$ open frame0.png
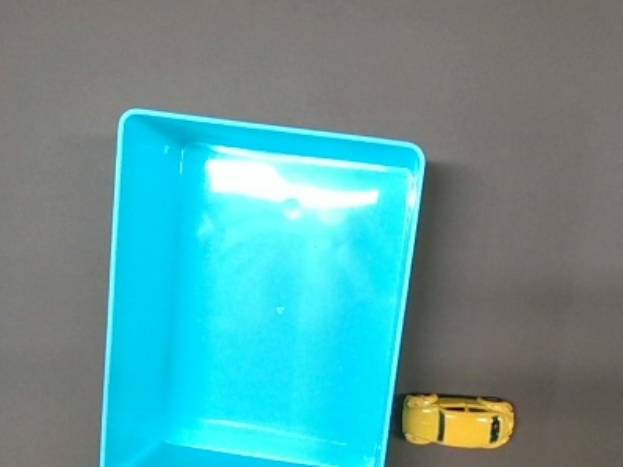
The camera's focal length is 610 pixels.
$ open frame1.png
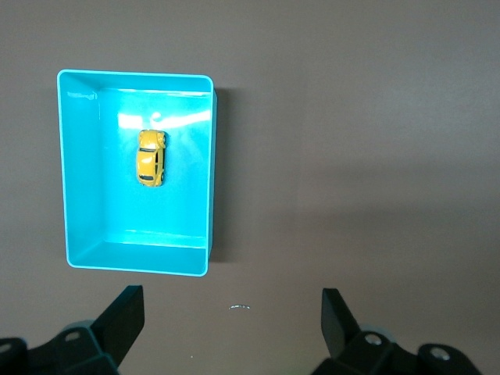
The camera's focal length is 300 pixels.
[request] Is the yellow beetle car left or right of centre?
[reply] Left
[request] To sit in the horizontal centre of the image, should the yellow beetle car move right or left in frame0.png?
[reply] Left
